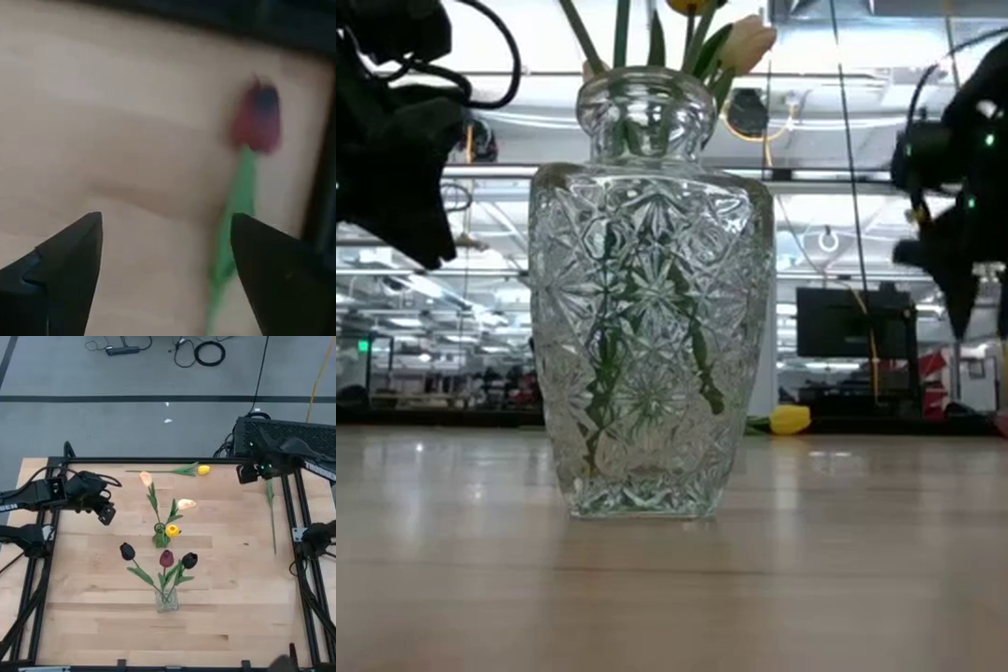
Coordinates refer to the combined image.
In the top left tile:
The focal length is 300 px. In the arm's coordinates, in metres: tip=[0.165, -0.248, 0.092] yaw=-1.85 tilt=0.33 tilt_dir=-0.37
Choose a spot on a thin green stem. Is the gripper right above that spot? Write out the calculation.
Thin green stem: at (242, 198)
Going straight down, the gripper lands at: (149, 191)
Gap right in the picture ≈ 0.065 m
Gap up in the picture ≈ -0.005 m
Picture right, in the arm's axes = (cos(yaw), sin(yaw)) = (cos(-1.85), sin(-1.85)) = (-0.276, -0.961)
Picture up, in the arm's axes = (-sin(yaw), cos(yaw)) = (0.961, -0.276)
Move = gap right · picture right + gap up · picture up = 0.065 · (-0.276, -0.961) + (-0.005) · (0.961, -0.276) = (-0.023, -0.061) m
New position = tip + move = (0.165, -0.248) + (-0.023, -0.061) = (0.142, -0.309) m
Distance to move = √((-0.023)² + (-0.061)²) = 0.065 m
Lined up (within 0.02 m)? 0.065 ≥ 0.02, so no
